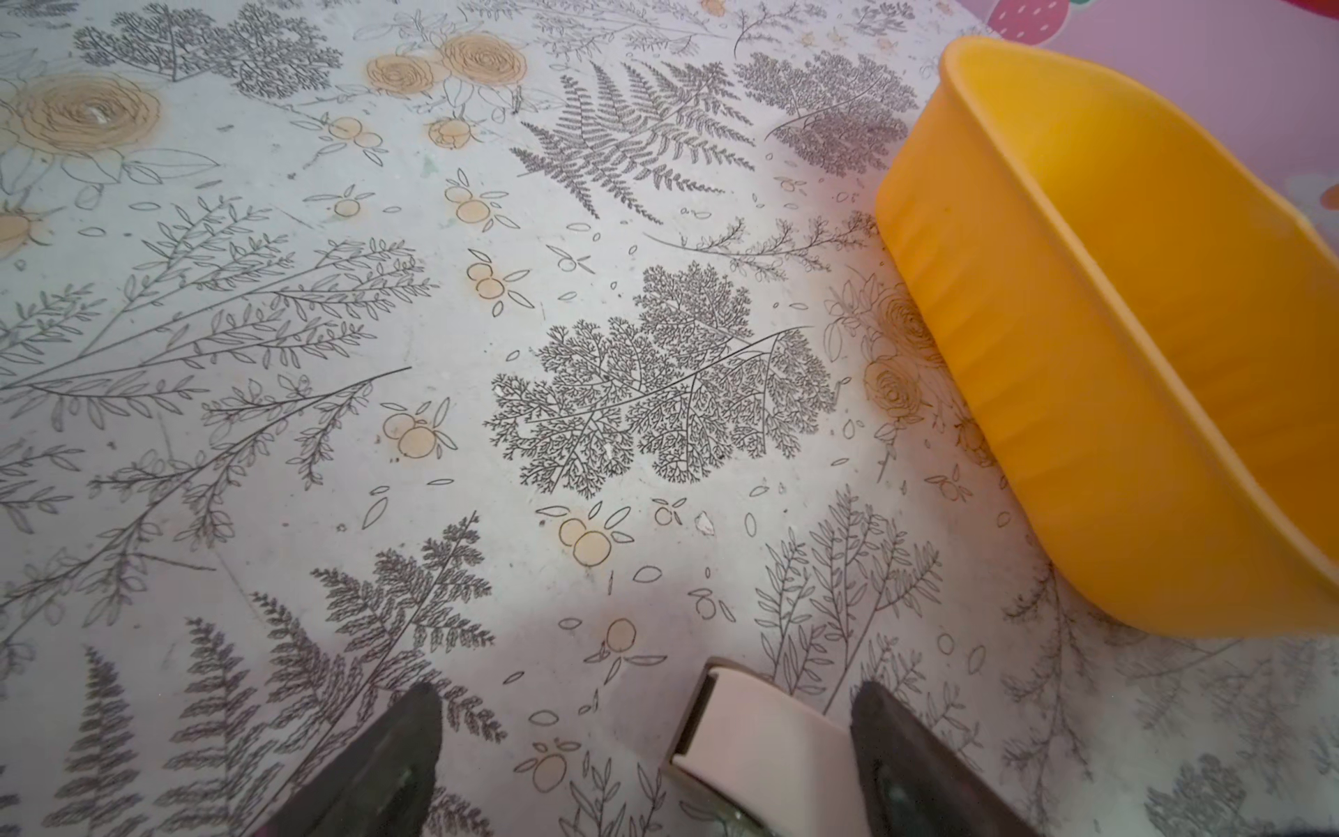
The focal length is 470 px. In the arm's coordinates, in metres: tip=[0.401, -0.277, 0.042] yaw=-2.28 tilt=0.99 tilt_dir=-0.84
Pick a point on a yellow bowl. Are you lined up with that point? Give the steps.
Yellow bowl: at (1188, 323)
Going straight down, the gripper lands at: (621, 712)
Gap right in the image: about 0.284 m
Gap up in the image: about 0.161 m
Image right, in the arm's axes = (cos(yaw), sin(yaw)) = (cos(-2.28), sin(-2.28)) = (-0.651, -0.759)
Image up, in the arm's axes = (-sin(yaw), cos(yaw)) = (0.759, -0.651)
Move = gap right * image right + gap up * image up = 0.284 * (-0.651, -0.759) + 0.161 * (0.759, -0.651) = (-0.063, -0.320) m
Target = tip + move = (0.401, -0.277) + (-0.063, -0.320) = (0.338, -0.597) m
Length of the move = sqrt((-0.063)^2 + (-0.320)^2) = 0.326 m
Lined up (within 0.02 m)? 0.326 >= 0.02, so no
